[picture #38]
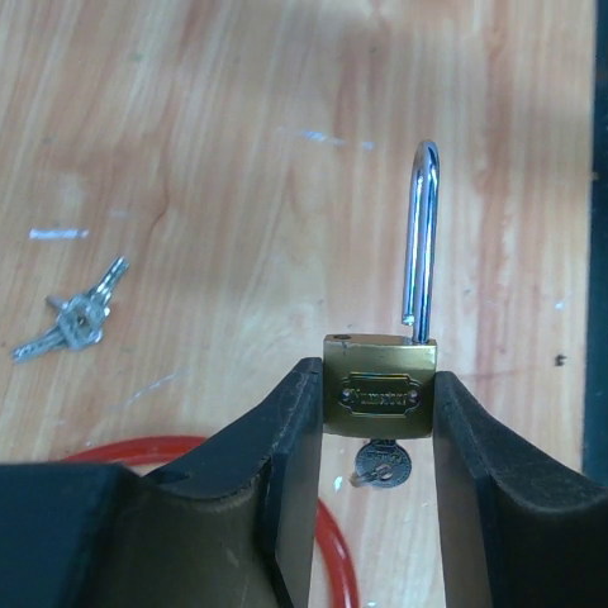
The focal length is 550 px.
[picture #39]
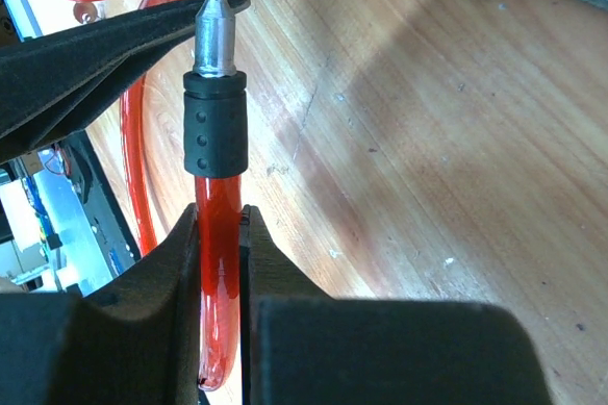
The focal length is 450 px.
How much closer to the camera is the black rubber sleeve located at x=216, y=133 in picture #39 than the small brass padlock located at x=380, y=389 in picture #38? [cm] 3.2
